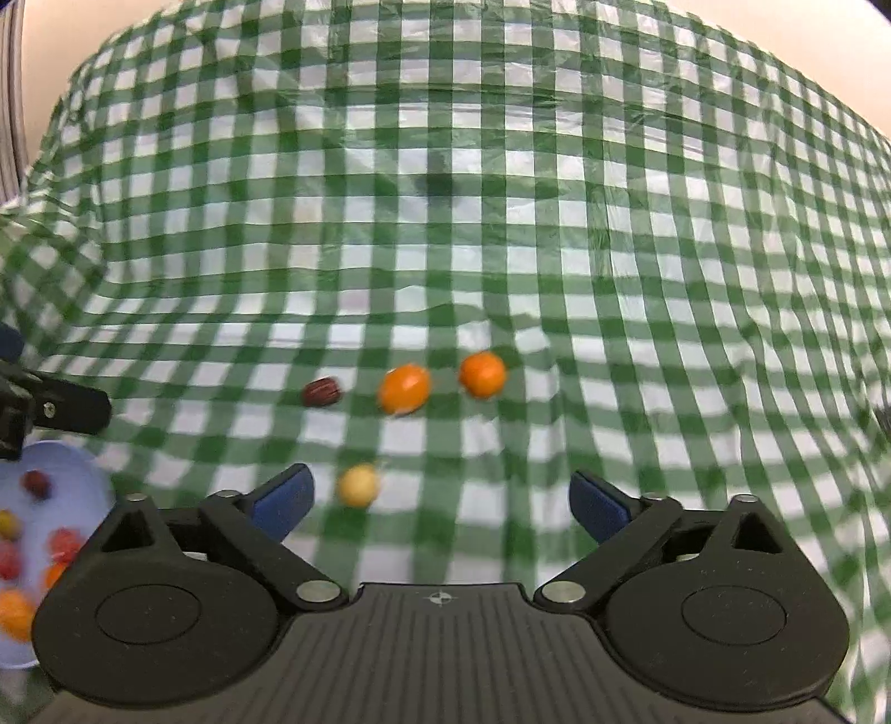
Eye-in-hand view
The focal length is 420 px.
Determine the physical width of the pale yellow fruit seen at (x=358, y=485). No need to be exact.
3cm
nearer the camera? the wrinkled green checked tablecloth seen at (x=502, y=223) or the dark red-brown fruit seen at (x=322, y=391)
the dark red-brown fruit
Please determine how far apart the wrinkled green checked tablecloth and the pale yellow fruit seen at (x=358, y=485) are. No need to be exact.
32cm
